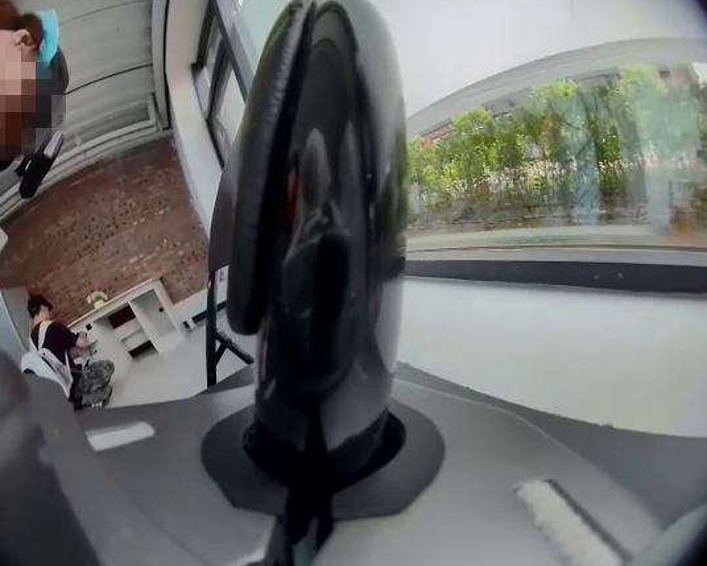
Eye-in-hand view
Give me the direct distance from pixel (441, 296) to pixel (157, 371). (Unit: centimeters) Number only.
221.2
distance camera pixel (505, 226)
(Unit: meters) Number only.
0.423
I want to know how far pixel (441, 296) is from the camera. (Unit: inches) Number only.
18.2
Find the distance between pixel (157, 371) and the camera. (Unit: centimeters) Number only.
122.1
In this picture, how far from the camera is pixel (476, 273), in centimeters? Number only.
43.2
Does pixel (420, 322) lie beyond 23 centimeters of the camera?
Yes.
